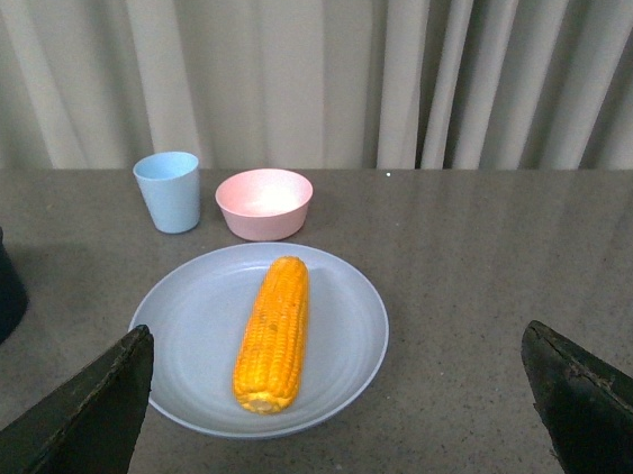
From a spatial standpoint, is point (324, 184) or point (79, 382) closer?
point (79, 382)

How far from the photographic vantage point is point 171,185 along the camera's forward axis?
0.515 meters

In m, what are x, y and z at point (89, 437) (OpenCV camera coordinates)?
(-0.038, 0.033, 0.073)

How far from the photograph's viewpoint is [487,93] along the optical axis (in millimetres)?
636

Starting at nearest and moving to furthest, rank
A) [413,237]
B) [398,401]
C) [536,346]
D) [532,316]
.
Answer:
[536,346], [398,401], [532,316], [413,237]

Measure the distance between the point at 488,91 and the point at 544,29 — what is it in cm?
9.9

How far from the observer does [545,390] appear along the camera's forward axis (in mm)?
93

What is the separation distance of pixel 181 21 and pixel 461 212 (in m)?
0.457

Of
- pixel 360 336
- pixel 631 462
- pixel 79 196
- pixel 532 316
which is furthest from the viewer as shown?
pixel 79 196

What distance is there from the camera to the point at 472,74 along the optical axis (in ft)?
2.083

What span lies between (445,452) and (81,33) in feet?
2.174

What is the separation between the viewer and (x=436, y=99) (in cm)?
64.9

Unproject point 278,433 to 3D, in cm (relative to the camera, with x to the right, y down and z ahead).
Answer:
(-2.6, 13.4, 30.5)

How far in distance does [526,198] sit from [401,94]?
23.0cm

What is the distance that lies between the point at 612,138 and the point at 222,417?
70.8cm

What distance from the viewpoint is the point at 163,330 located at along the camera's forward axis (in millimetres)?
409

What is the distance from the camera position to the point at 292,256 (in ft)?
1.451

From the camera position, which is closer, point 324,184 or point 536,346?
point 536,346

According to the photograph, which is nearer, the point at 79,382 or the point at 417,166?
the point at 79,382

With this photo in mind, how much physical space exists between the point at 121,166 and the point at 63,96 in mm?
134

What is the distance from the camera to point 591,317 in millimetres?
444

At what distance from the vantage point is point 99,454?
0.076 m

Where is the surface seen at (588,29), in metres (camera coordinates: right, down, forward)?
(0.371, -0.284, 0.620)
